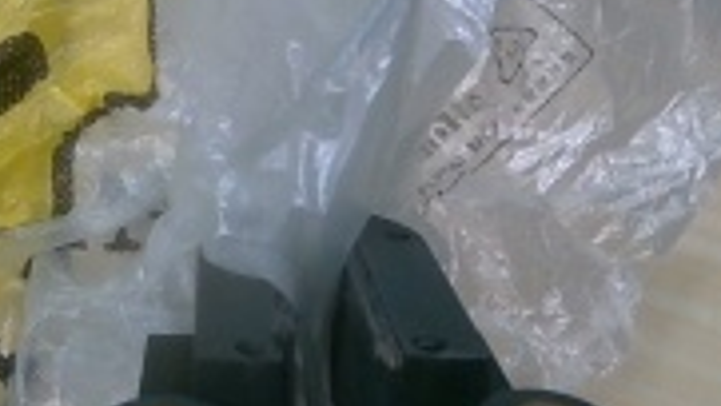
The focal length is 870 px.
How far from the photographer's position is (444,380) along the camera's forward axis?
0.257 ft

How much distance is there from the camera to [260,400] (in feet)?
0.258

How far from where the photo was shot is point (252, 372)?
7.8 centimetres

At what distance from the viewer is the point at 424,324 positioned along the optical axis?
0.083 metres

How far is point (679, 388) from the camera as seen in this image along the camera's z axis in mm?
216
